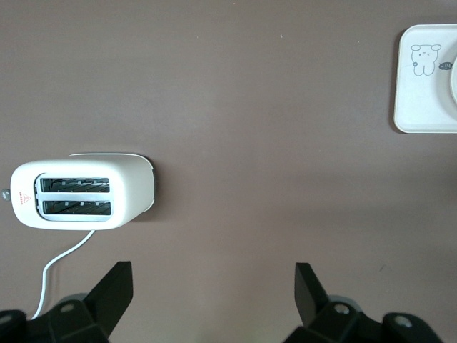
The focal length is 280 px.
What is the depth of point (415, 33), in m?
0.57
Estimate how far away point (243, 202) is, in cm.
63.9
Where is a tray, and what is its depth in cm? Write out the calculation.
Location: (420, 100)
Opposite edges: (425, 24), (425, 133)
Span in pixels = 133 − 24 = 109 px
Physical span ≈ 22.3 cm
Distance from the camera = focal length × physical span / span in pixels = 280 × 22.3 / 109 = 57.3 cm
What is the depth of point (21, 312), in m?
0.10
